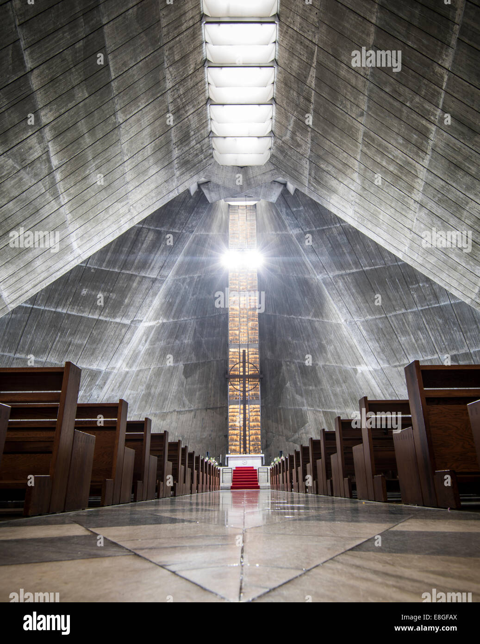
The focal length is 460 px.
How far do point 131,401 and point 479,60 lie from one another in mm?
13005

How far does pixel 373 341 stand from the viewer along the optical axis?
11414mm

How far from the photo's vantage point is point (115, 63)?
19.1ft

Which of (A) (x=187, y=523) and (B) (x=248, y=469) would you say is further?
(B) (x=248, y=469)

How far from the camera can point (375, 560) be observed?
105 centimetres

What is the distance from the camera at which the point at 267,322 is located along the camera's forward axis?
58.2ft

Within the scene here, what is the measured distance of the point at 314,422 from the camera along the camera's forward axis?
53.1 ft

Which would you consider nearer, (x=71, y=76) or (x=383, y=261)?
(x=71, y=76)

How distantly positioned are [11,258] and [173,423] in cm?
1083

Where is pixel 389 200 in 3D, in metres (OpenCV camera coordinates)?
(2.33, -1.89, 7.18)

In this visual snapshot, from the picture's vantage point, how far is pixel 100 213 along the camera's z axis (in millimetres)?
7660

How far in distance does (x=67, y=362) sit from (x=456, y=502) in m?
2.64

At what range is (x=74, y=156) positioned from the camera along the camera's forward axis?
631 cm

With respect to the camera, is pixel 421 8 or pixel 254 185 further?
pixel 254 185

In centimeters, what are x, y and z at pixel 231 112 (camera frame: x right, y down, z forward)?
(-16, -411, 899)

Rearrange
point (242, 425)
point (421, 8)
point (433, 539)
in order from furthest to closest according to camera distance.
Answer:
point (242, 425) → point (421, 8) → point (433, 539)

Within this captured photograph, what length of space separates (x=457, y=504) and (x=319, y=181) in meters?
6.95

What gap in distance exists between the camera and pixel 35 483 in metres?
2.70

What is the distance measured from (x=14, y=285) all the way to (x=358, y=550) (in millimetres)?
7227

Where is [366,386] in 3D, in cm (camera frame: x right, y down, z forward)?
(378, 192, 1372)

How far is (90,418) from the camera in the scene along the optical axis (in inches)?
189

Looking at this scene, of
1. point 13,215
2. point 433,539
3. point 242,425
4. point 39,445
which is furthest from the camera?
point 242,425

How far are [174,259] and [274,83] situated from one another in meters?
5.83
